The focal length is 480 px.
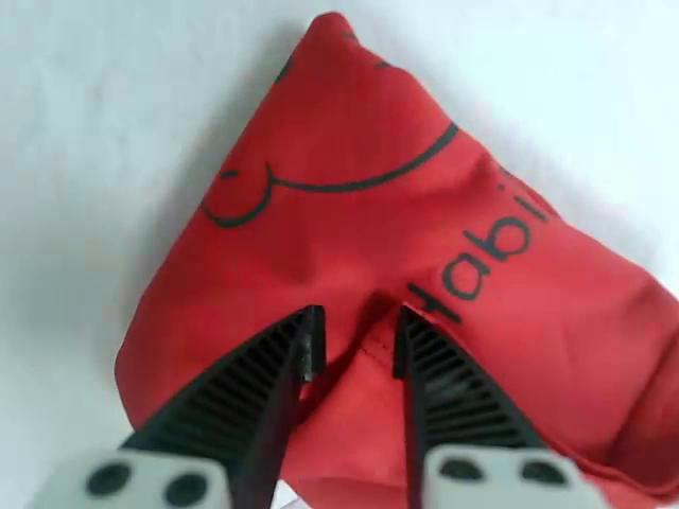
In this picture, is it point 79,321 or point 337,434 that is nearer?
point 337,434

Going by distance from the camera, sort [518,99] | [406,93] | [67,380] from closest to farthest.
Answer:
[406,93]
[518,99]
[67,380]

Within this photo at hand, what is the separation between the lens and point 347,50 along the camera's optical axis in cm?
13.2

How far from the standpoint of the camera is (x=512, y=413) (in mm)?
91

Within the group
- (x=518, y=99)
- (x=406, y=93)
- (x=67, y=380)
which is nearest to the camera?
(x=406, y=93)

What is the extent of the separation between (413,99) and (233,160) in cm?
5.5

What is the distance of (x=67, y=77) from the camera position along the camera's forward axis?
148mm

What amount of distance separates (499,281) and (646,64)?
0.08m

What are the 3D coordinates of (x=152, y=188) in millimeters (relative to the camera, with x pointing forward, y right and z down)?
(160, -66, -22)

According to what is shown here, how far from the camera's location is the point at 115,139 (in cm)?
15.5

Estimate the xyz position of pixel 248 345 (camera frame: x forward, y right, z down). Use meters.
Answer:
(0.110, -0.023, 0.021)

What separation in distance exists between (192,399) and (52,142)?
0.11 metres

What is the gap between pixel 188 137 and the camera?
6.09 inches

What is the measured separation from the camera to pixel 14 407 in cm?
18.5

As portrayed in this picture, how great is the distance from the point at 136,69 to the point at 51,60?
2.6cm

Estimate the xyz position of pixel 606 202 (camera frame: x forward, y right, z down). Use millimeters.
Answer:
(162, 86, -18)

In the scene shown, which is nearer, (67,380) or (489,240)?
(489,240)

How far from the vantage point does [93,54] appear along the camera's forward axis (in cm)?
14.7

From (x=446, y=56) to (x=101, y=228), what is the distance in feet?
0.41

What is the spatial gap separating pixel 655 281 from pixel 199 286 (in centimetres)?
13.6

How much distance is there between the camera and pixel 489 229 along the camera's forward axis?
135 millimetres

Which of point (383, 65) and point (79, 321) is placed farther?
point (79, 321)

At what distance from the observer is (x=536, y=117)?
0.15 m
